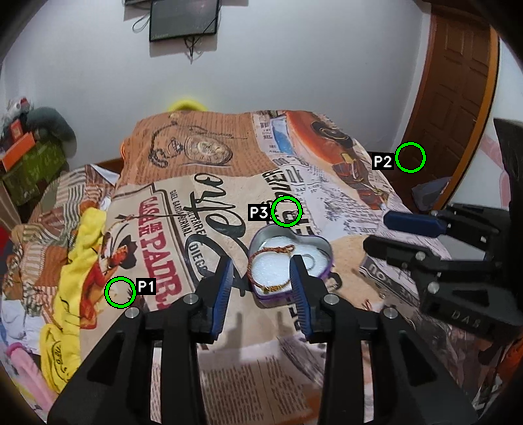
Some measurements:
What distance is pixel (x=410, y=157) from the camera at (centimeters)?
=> 161.8 cm
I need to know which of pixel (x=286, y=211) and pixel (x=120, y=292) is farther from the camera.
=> Pixel (x=286, y=211)
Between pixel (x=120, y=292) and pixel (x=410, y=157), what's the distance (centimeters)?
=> 232.9 cm
